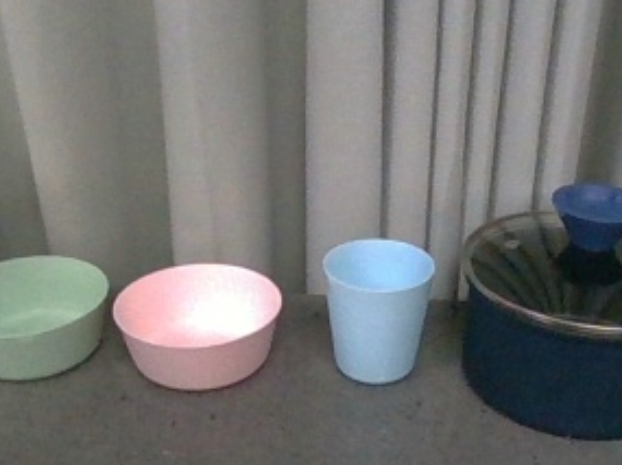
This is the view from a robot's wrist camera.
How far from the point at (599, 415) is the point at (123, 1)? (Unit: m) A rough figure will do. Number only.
0.44
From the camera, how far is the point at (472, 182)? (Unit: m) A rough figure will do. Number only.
0.66
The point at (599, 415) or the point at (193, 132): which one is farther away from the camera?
point at (193, 132)
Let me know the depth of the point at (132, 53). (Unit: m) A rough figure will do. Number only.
0.67
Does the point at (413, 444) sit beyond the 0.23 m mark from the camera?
Yep.
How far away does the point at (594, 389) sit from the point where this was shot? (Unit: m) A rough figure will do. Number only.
0.52
